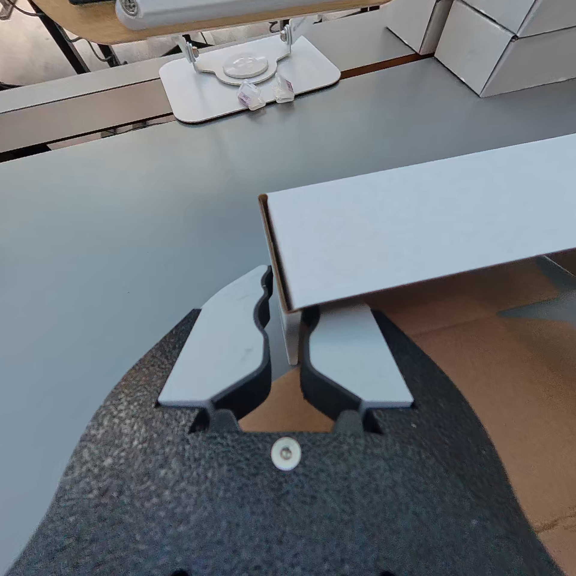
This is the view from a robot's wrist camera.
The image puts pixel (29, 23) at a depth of 88 in.
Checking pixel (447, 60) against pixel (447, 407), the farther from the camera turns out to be pixel (447, 60).
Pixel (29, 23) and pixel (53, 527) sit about 160 in from each other.
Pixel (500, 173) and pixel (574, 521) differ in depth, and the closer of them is pixel (500, 173).
